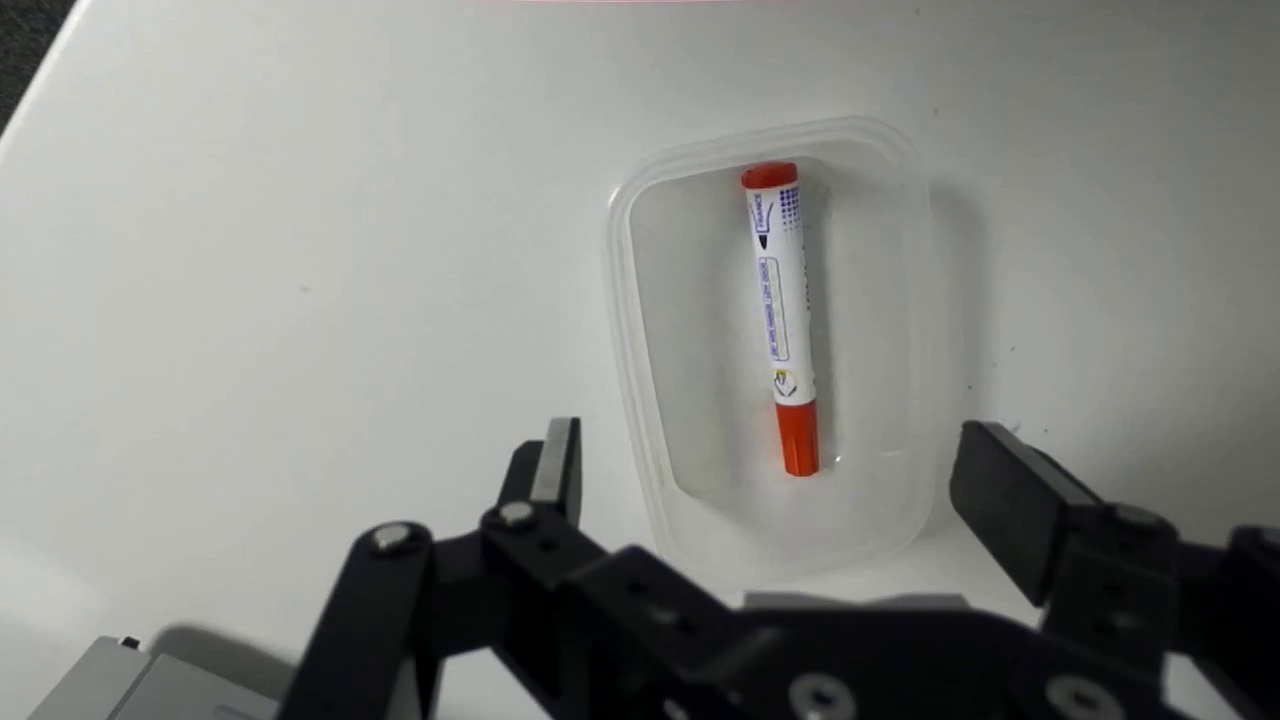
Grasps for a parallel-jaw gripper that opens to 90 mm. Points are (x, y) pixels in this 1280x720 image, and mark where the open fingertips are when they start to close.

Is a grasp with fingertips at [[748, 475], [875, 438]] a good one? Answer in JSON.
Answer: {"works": false, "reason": "off_balance"}

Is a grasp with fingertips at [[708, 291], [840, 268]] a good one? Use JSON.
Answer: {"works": true}

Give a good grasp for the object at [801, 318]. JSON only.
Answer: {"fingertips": [[734, 338], [828, 315]]}

